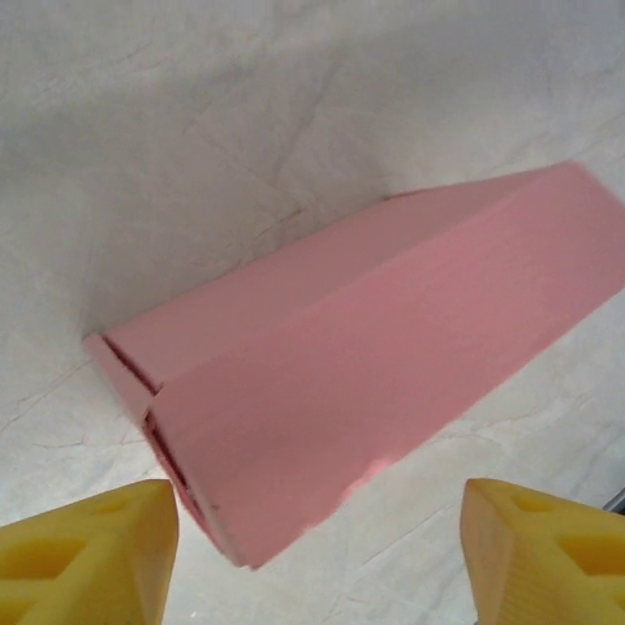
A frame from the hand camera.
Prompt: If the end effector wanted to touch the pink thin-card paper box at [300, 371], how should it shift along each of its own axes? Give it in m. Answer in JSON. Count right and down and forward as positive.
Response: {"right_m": -0.004, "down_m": -0.012, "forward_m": 0.027}

